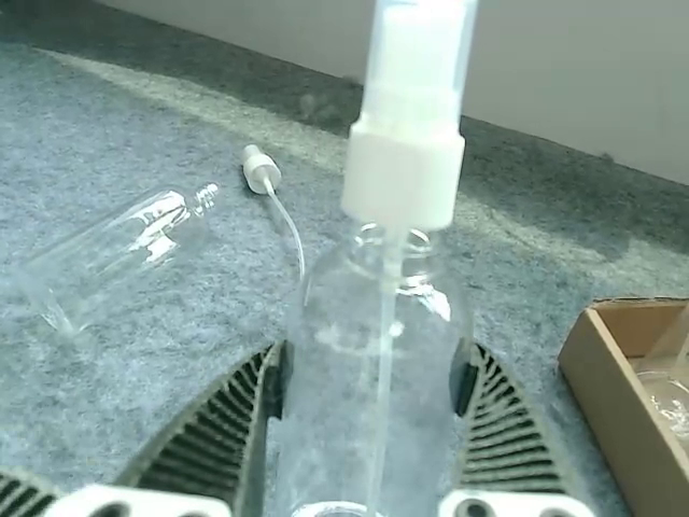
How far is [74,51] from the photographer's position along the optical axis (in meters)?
0.48

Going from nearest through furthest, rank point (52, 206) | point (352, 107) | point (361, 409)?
point (361, 409) < point (52, 206) < point (352, 107)

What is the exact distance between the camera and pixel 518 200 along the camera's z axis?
1.177ft

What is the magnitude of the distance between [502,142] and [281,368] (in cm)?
36.3

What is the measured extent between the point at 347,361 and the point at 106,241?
240 millimetres

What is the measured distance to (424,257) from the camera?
0.10 m

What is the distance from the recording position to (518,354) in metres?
0.25

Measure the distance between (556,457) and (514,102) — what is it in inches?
15.59

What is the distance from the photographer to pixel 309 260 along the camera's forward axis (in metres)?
0.29

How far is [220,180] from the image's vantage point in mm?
344

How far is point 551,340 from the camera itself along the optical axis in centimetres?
26.3

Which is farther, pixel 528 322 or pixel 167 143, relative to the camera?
pixel 167 143

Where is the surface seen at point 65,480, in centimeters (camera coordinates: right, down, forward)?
(-11.4, 8.6, 18.9)

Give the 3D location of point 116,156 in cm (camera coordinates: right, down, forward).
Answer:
(-17.3, -7.4, 35.2)

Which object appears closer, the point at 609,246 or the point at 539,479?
the point at 539,479

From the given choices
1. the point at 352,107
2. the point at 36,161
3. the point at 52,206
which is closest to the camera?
the point at 52,206

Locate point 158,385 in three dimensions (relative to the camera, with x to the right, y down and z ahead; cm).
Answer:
(-9.1, 5.8, 22.3)

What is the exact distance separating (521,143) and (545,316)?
0.657 ft

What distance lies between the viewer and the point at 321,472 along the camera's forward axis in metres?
0.11

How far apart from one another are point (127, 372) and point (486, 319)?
0.18 meters

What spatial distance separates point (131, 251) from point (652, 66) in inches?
15.26

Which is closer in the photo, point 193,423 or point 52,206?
point 193,423

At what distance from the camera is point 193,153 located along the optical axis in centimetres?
36.5
